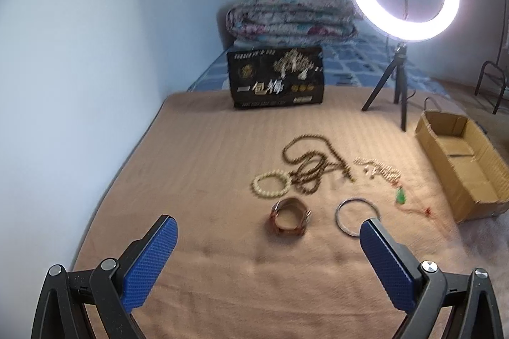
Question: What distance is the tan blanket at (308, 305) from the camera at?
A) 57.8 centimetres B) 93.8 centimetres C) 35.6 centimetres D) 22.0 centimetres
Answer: D)

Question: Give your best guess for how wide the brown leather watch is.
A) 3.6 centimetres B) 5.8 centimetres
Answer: B)

